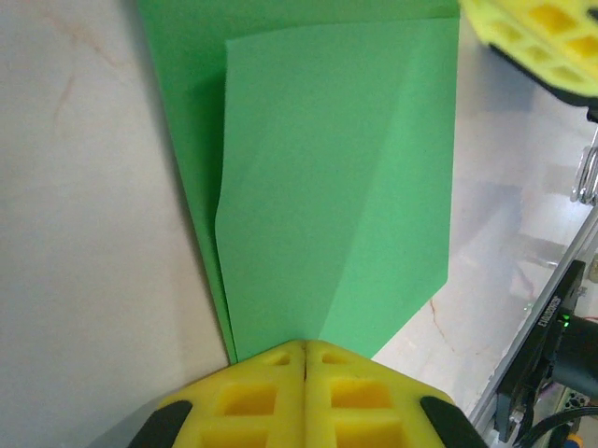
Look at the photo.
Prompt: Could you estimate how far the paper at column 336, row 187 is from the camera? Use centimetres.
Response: 8.7 cm

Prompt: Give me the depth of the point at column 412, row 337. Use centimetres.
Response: 14.1 cm

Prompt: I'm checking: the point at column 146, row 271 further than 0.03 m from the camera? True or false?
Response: True

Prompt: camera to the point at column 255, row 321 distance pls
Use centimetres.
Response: 8.0 cm

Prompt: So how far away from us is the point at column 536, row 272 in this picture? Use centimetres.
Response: 26.6 cm

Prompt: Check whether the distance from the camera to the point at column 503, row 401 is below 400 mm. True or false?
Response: True

